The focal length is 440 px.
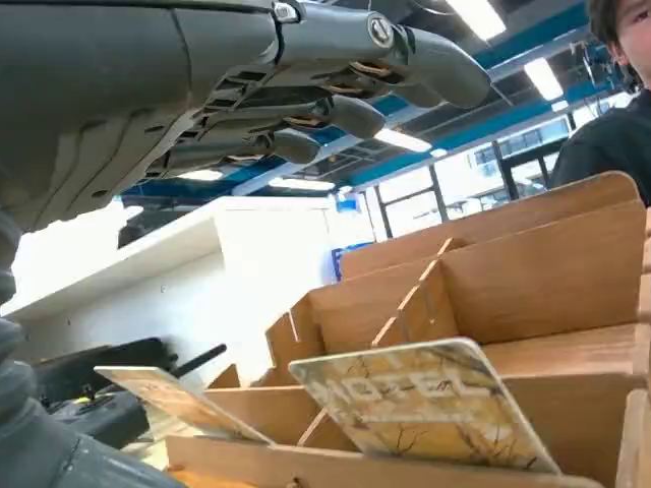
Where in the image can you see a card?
[426,402]

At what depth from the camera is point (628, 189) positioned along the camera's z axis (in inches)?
7.43

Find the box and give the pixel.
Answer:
[527,295]

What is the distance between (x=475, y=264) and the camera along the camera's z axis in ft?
0.724

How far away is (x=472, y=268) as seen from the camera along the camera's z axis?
0.222 m

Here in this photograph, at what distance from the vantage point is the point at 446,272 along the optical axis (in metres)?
0.230
